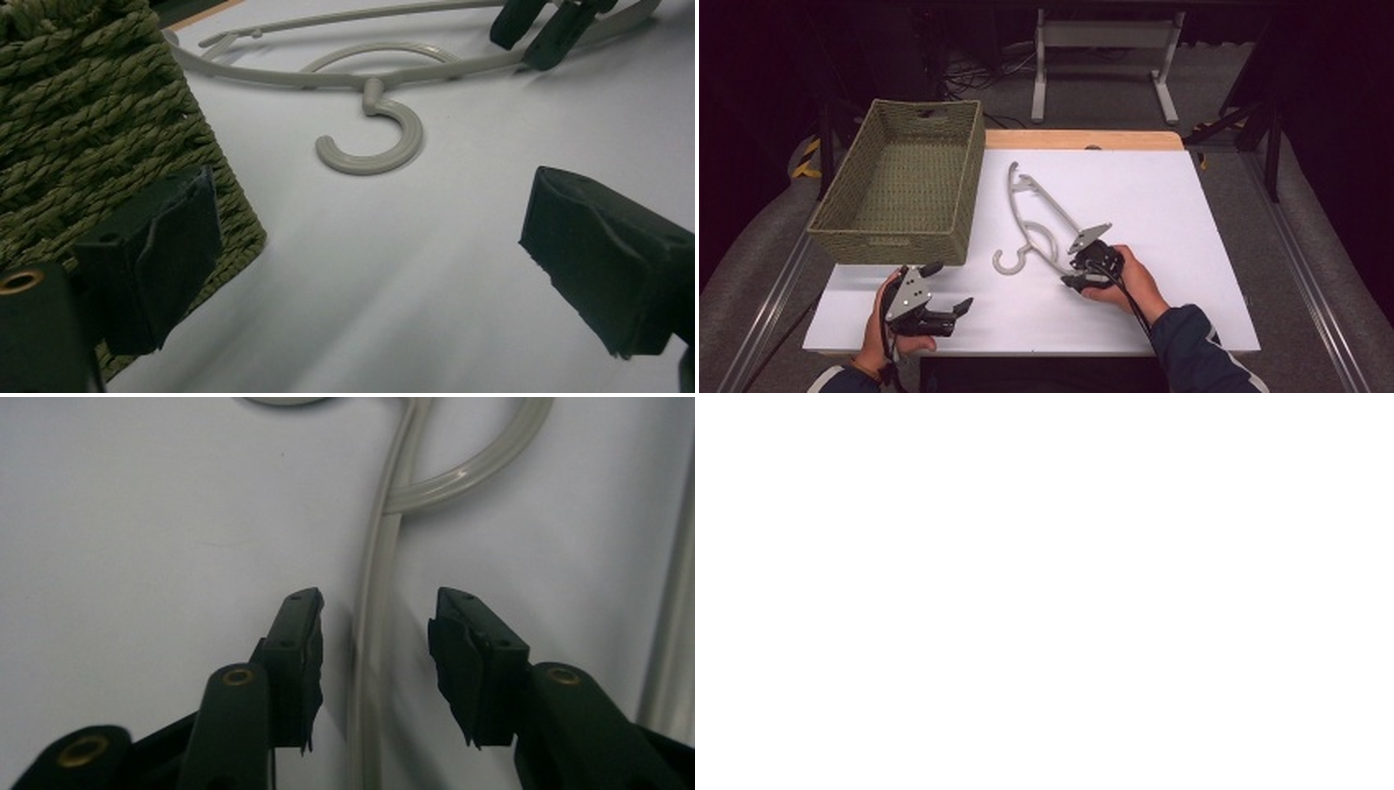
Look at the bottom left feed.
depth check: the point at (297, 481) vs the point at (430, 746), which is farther the point at (297, 481)
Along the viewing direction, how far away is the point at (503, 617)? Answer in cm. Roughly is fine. 12 centimeters
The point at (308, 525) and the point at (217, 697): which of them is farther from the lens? the point at (308, 525)
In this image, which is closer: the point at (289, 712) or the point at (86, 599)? the point at (289, 712)
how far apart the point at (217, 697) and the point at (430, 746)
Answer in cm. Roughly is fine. 7 centimeters
